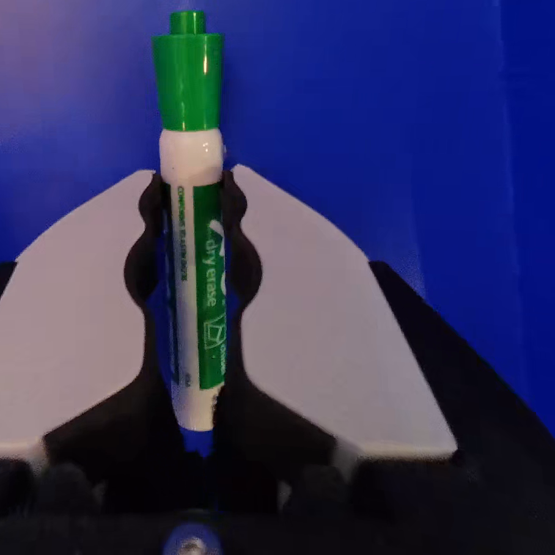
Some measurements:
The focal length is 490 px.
Q1. For the log: distance between the dry-erase marker near x=191, y=202 and the point at x=502, y=326? No need to be exact.
A1. Approx. 13 cm.

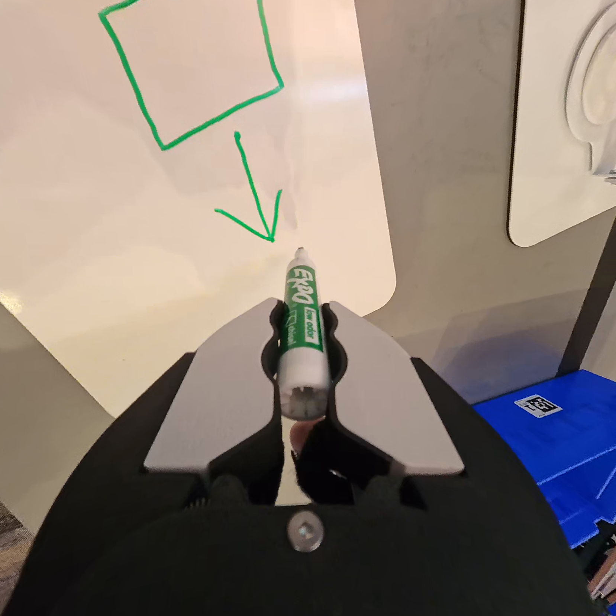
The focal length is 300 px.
Q2. For the log: distance between the point at x=380, y=391 and the green-labelled marker near x=302, y=328? No need to be exact.
A2. Approx. 4 cm.

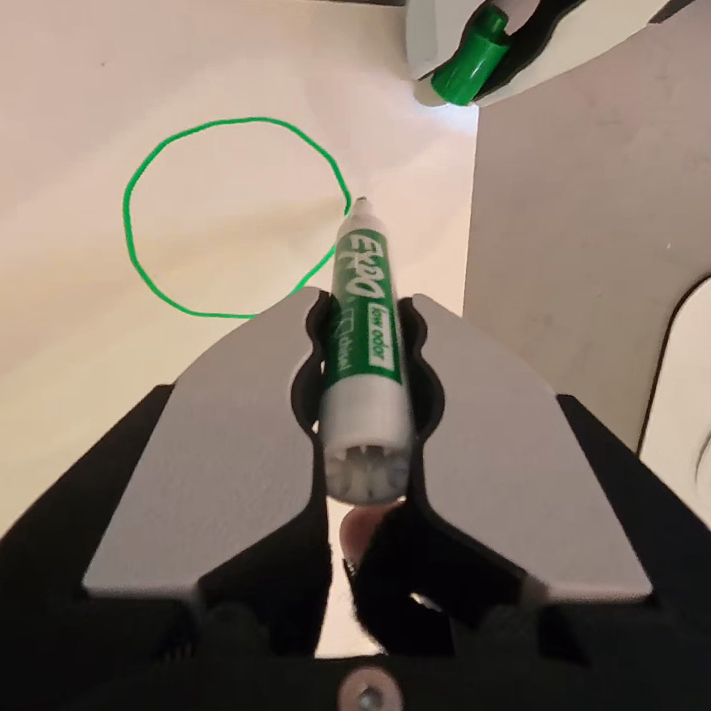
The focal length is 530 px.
Q3. For the log: distance between the point at x=437, y=194 and the green circle near x=234, y=218? No need to be exact.
A3. Approx. 8 cm.

